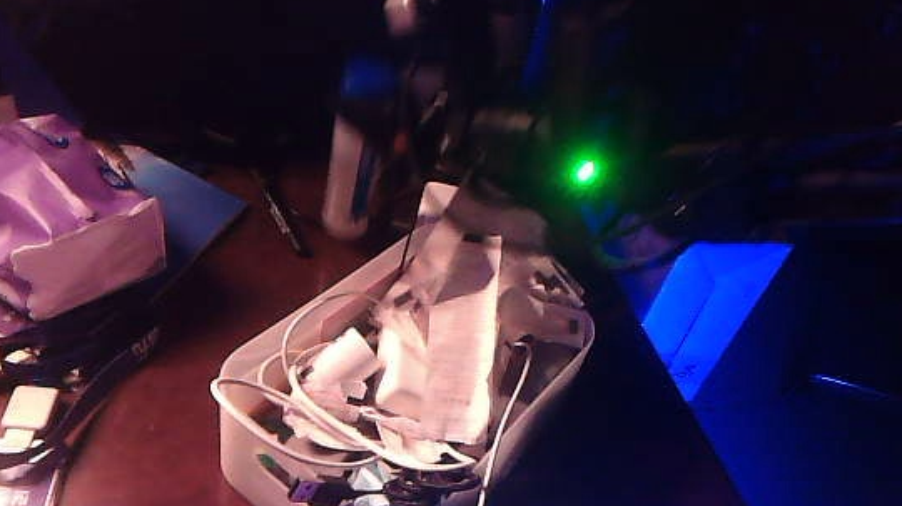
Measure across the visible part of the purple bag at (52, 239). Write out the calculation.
Real span ≈ 13.8 cm
Edges: (3, 124), (80, 304)
Span in pixels = sqrt((80 - 3)^2 + (304 - 124)^2) = 196 px
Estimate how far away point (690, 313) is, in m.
0.779
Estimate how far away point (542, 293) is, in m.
0.507
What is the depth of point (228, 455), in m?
0.450
